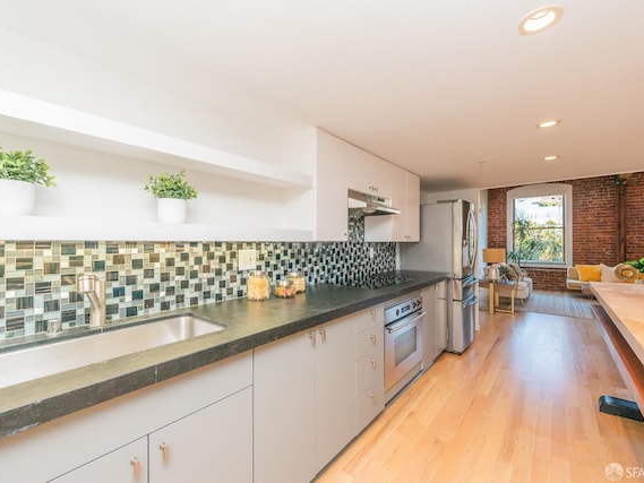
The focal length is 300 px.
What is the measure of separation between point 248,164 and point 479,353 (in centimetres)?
323

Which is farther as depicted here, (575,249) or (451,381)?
(575,249)

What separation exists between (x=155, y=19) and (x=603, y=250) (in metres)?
8.61

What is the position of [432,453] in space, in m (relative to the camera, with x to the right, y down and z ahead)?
(0.66, 1.27, 1.82)

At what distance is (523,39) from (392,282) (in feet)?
6.17

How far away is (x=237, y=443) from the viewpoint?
118cm

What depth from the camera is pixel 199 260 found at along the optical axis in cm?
172

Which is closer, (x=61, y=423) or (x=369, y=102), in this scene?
(x=61, y=423)

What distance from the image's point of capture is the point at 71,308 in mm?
1276

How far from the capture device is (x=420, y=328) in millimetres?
2745

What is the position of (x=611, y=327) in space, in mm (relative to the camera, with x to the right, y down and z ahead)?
(2001, 595, 2115)

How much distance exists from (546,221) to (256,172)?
7935mm

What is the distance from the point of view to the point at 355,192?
2.48 metres

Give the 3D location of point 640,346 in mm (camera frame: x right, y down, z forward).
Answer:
(1159, 384, 1118)

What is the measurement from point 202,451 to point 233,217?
4.10ft

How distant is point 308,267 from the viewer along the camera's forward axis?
242 centimetres

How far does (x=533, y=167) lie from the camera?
3.30 meters

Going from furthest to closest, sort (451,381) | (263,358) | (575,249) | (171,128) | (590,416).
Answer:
(575,249), (451,381), (590,416), (171,128), (263,358)

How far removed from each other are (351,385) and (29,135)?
1.92 m

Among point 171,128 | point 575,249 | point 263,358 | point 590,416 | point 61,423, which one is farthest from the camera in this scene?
point 575,249

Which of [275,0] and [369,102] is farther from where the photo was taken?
[369,102]

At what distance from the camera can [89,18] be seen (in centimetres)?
109

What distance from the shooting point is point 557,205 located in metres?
7.15
